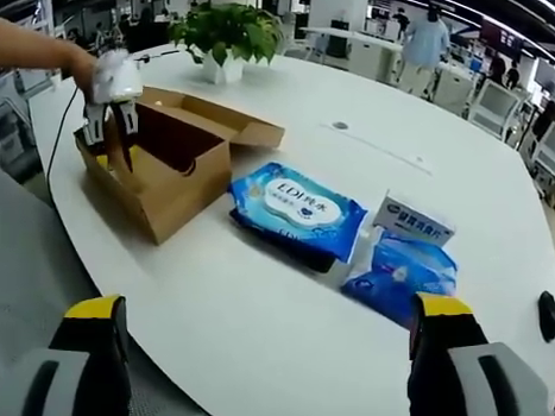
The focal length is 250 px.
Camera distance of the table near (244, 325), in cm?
Looks like 25.2 cm.
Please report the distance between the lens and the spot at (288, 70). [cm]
Roughly 92.2 cm from the viewpoint.
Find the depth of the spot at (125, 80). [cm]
That's 25.9 cm.
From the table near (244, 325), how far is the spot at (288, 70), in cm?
They're about 96.7 cm apart.
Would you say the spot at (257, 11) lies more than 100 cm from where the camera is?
no
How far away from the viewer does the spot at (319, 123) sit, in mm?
About 590 mm.
